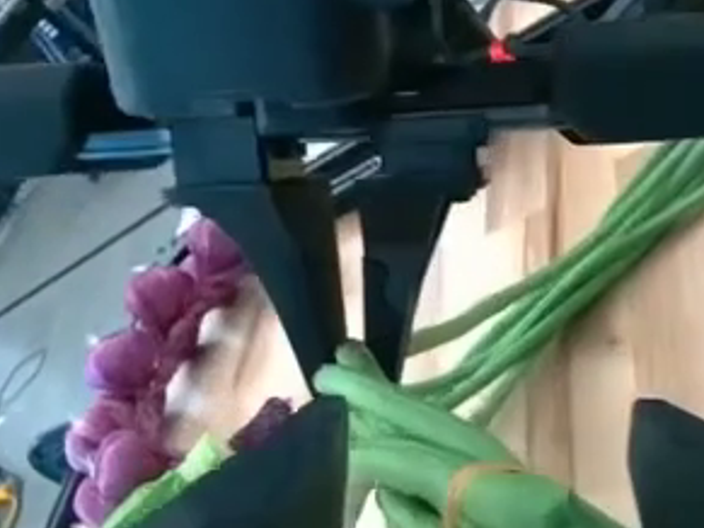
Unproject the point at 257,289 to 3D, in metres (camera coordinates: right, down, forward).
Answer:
(-0.073, 0.021, 0.630)

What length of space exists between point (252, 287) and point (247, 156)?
0.45m

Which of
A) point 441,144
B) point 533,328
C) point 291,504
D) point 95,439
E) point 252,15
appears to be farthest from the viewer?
point 95,439

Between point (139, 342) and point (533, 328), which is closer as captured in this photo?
point (533, 328)

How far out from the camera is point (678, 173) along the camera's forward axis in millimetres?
378

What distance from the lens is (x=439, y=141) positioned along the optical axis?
194 mm

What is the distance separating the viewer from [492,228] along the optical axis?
0.47 metres

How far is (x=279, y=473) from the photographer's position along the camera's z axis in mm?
80

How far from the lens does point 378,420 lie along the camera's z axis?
18.2cm

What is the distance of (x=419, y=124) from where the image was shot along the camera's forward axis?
192 millimetres

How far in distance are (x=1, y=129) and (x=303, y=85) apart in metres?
0.10

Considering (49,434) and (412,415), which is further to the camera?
(49,434)

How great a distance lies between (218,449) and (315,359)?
0.921 feet

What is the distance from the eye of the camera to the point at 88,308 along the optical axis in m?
3.69

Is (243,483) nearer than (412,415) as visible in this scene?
Yes

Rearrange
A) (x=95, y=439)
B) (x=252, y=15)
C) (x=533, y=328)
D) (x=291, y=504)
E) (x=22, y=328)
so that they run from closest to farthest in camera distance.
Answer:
(x=291, y=504) → (x=252, y=15) → (x=533, y=328) → (x=95, y=439) → (x=22, y=328)

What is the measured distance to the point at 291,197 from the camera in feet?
0.67

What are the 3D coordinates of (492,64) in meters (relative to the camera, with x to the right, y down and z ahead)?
(0.035, -0.049, 0.191)

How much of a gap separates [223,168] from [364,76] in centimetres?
6.5

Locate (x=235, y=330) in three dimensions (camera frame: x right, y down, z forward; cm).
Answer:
(-8.8, 5.2, 61.4)

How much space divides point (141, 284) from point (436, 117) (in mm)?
444

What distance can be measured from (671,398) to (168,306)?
39.3 cm

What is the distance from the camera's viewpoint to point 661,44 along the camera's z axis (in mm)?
166
